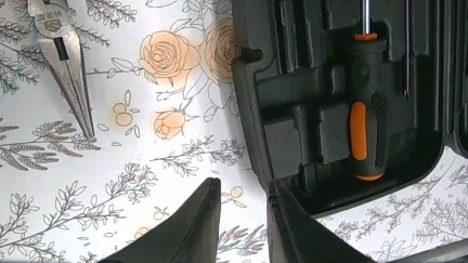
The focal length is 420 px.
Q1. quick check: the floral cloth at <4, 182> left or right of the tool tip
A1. left

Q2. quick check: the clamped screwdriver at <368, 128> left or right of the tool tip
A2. right

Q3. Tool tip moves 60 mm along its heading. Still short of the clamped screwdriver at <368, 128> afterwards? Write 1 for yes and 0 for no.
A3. 1

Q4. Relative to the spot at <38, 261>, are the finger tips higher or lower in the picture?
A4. higher

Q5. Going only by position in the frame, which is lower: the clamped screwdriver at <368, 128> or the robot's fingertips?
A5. the robot's fingertips

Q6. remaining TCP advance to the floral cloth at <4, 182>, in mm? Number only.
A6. 38

